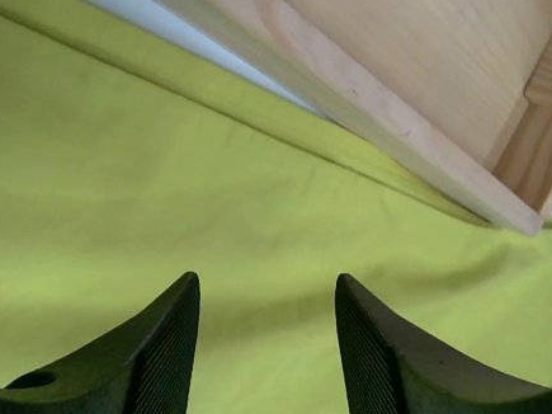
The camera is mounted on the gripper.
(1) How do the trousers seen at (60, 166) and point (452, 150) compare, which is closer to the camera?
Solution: the trousers seen at (60, 166)
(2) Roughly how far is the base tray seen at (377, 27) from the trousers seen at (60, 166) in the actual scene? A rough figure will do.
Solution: 18 cm
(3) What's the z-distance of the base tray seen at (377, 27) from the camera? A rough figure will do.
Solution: 27 cm
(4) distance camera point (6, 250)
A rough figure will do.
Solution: 20 cm
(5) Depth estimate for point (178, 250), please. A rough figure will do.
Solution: 25 cm
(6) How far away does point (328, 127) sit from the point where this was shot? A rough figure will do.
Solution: 28 cm
